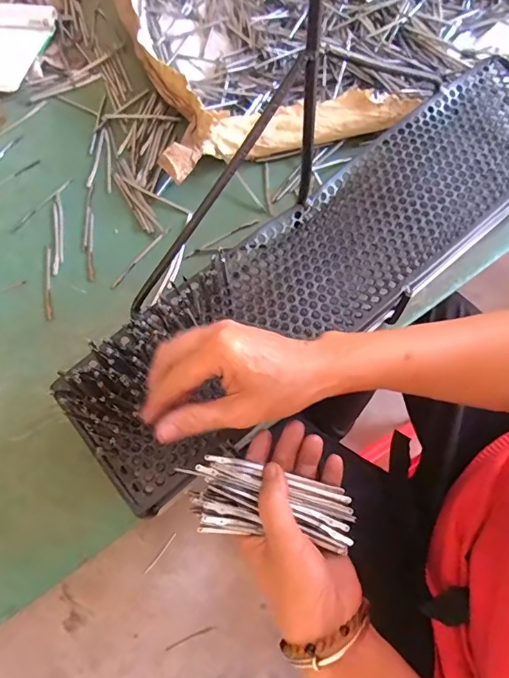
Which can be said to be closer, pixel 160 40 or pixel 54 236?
pixel 54 236

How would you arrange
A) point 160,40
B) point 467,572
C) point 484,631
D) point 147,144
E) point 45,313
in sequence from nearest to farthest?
point 484,631 < point 467,572 < point 45,313 < point 147,144 < point 160,40

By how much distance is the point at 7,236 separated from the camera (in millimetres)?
560

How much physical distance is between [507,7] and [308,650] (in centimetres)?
83.3

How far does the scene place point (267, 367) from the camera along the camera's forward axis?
11.40 inches

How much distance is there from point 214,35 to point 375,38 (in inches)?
9.46

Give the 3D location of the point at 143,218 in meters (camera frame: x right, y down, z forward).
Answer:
(-0.139, -0.151, 0.556)

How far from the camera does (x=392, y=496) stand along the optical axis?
0.492 metres

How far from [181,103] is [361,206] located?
295 mm

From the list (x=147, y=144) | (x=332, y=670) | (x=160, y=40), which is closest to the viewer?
(x=332, y=670)

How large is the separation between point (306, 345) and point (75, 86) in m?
0.582

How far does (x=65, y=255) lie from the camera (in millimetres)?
543

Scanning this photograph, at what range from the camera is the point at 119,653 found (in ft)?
3.009

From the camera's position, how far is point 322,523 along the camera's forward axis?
0.315m

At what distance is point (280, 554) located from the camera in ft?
0.939

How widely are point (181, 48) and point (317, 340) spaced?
0.570m

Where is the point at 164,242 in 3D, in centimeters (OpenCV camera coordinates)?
(-11.0, -11.8, 54.3)

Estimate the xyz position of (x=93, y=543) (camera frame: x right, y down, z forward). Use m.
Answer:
(-0.149, 0.189, 0.413)

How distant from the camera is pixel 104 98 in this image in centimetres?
63.7

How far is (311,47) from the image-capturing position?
0.311 meters

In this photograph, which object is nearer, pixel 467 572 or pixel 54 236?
pixel 467 572

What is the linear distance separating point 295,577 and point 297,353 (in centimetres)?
14.2

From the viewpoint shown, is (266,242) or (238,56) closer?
(266,242)
